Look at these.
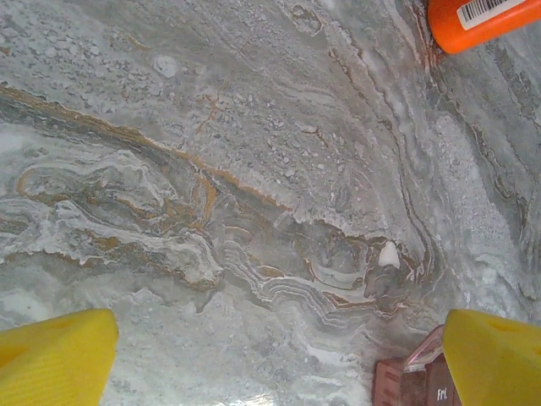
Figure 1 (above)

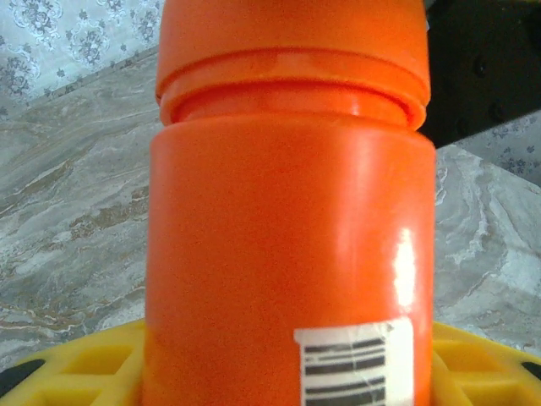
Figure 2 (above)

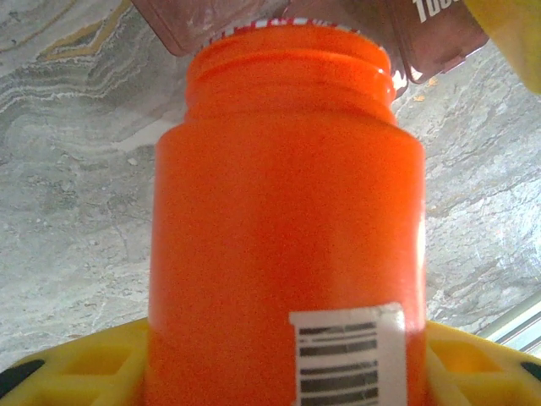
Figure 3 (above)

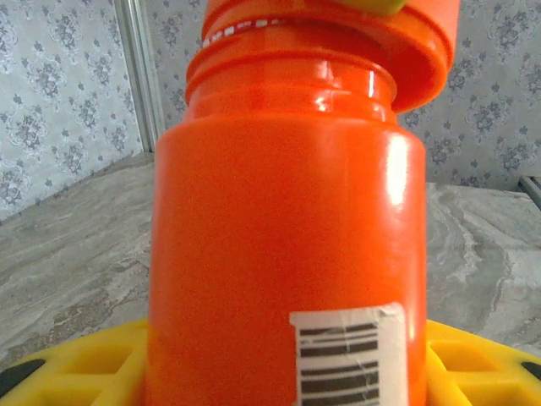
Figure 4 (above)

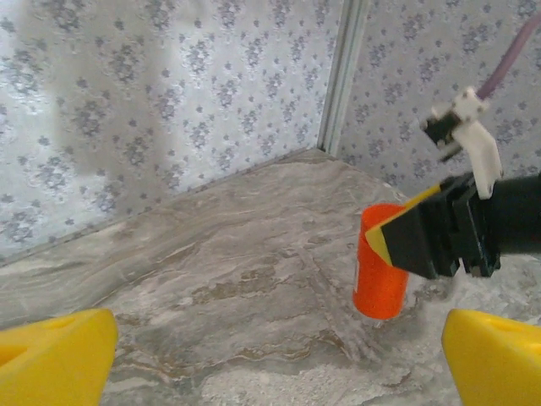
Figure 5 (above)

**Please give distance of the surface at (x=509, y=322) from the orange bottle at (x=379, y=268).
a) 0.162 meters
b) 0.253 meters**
b

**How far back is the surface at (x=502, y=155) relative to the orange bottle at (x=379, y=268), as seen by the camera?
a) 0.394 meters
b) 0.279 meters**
b

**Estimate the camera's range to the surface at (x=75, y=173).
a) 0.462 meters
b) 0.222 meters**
a

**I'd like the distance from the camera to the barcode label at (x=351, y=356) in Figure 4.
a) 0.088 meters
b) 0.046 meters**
b

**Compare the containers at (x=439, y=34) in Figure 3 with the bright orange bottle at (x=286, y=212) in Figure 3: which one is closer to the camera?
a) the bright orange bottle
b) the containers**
a

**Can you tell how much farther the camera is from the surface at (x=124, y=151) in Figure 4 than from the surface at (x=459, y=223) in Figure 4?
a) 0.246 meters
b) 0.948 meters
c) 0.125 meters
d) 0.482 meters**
a

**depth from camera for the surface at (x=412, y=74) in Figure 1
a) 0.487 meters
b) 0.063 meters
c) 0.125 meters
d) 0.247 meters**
d

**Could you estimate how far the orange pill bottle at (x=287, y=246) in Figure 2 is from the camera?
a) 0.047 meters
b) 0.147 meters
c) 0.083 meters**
a

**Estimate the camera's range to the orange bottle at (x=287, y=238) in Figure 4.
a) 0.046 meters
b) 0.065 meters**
a

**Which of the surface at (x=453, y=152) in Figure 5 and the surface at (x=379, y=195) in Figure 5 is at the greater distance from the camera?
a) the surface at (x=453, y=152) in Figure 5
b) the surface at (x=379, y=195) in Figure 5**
b

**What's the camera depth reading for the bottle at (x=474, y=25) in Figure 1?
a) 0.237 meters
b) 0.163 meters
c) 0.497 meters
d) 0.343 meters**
a

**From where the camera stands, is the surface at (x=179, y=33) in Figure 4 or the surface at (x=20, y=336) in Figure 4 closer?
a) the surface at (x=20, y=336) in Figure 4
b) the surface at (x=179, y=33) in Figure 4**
a

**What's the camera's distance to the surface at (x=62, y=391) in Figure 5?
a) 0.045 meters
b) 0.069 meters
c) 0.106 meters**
b

